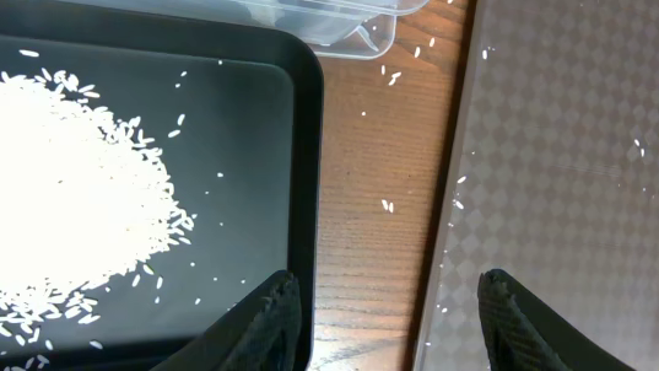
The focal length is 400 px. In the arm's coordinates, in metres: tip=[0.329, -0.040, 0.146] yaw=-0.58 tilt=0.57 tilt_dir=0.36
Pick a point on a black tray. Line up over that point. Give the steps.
Black tray: at (248, 100)
Spot straight below the gripper: (295, 206)
Offset right in the picture ≈ -0.026 m
Offset up in the picture ≈ 0.061 m
Picture right, in the arm's axes = (cos(yaw), sin(yaw)) = (cos(-0.58), sin(-0.58)) = (0.836, -0.548)
Picture up, in the arm's axes = (-sin(yaw), cos(yaw)) = (0.548, 0.836)
Move = offset right × picture right + offset up × picture up = -0.026 × (0.836, -0.548) + 0.061 × (0.548, 0.836) = (0.012, 0.065) m
Goal = tip + move = (0.329, -0.040) + (0.012, 0.065) = (0.341, 0.025) m
Distance to move = √(0.012² + 0.065²) = 0.066 m
Lined up before the move (within 0.02 m)? 0.066 ≥ 0.02, so no
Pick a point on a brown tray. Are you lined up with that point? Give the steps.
Brown tray: at (616, 63)
Spot straight below the gripper: (295, 206)
Offset right in the picture ≈ 0.255 m
Offset up in the picture ≈ 0.104 m
Picture right, in the arm's axes = (cos(yaw), sin(yaw)) = (cos(-0.58), sin(-0.58)) = (0.836, -0.548)
Picture up, in the arm's axes = (-sin(yaw), cos(yaw)) = (0.548, 0.836)
Move = offset right × picture right + offset up × picture up = 0.255 × (0.836, -0.548) + 0.104 × (0.548, 0.836) = (0.270, -0.053) m
Goal = tip + move = (0.329, -0.040) + (0.270, -0.053) = (0.599, -0.093) m
Distance to move = √(0.270² + (-0.053)²) = 0.275 m
Lined up (within 0.02 m)? 0.275 ≥ 0.02, so no
